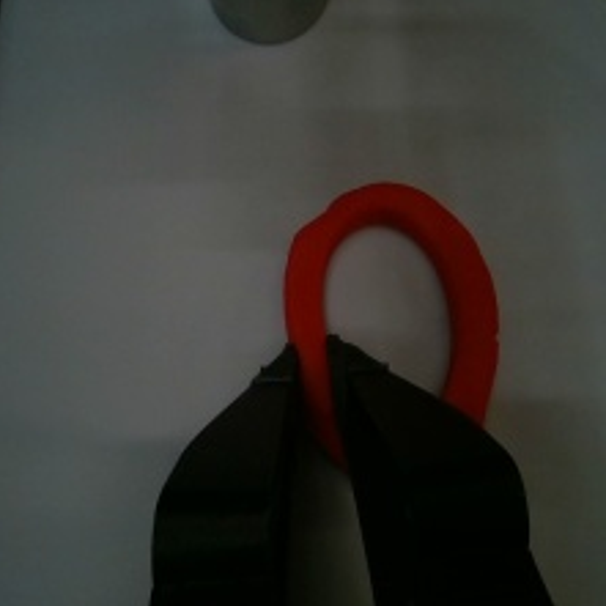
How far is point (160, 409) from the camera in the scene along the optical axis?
14.4 centimetres

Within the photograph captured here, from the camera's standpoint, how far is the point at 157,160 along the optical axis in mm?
164

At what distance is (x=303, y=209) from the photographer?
160 mm

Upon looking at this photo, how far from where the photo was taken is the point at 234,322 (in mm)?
151

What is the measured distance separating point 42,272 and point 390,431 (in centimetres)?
13.3

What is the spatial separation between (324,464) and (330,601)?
0.03 metres

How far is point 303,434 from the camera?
0.459 feet

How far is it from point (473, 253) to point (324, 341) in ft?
0.19

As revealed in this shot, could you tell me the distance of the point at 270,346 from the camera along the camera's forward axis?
0.15m

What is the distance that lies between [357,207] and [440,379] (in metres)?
0.05

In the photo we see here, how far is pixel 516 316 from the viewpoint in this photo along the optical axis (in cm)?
15.3

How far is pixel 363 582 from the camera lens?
0.13 meters

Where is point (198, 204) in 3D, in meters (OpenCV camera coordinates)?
(-0.039, -0.028, 0.161)

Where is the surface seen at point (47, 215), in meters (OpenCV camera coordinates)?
(-0.095, -0.024, 0.159)
